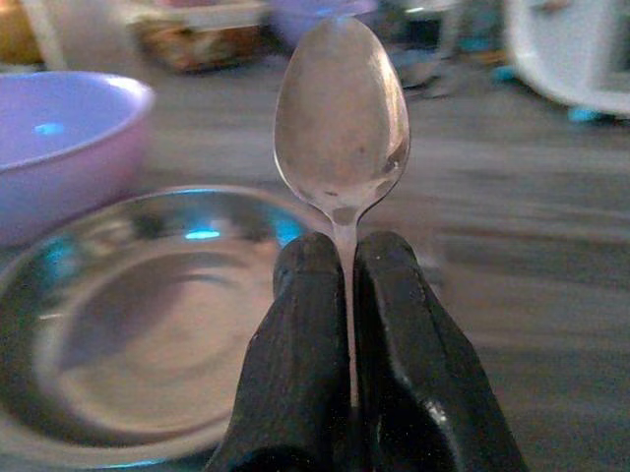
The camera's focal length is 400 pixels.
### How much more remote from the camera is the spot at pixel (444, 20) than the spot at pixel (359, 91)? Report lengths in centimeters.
about 38.6 centimetres

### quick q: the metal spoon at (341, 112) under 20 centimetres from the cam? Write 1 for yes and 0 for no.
1

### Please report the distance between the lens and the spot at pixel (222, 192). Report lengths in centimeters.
about 19.6 centimetres

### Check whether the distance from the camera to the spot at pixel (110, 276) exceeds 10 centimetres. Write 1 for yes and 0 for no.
1

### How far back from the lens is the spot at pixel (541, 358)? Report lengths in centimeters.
about 15.1 centimetres

